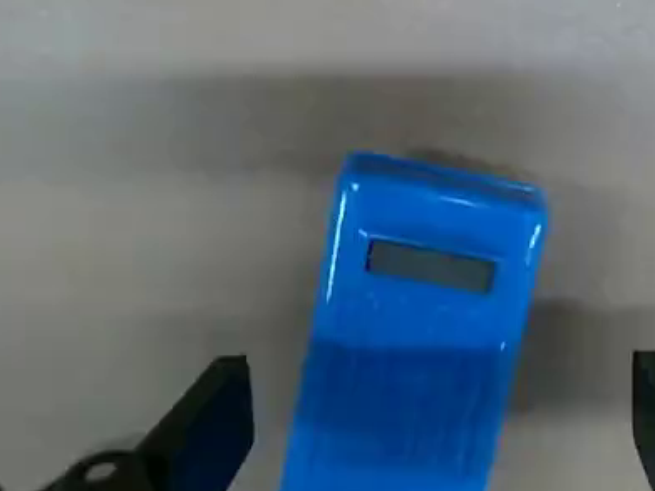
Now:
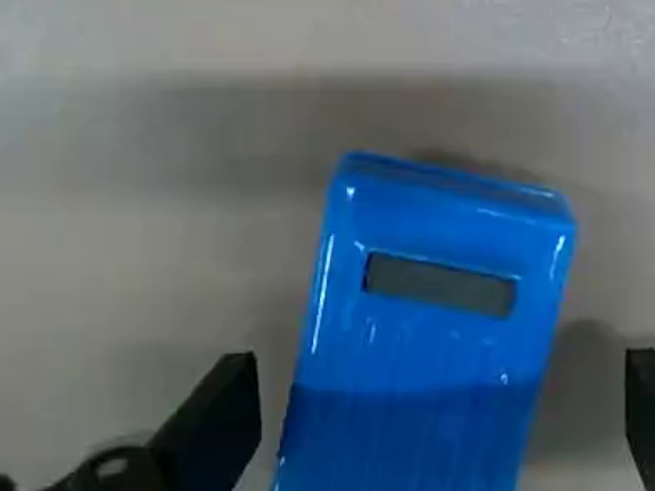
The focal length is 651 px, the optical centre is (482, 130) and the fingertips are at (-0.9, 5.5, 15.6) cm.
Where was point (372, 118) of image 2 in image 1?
[373, 119]
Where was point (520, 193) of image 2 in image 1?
[502, 188]
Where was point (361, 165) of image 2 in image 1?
[363, 163]
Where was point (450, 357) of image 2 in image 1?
[440, 326]
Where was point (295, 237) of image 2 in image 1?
[303, 223]
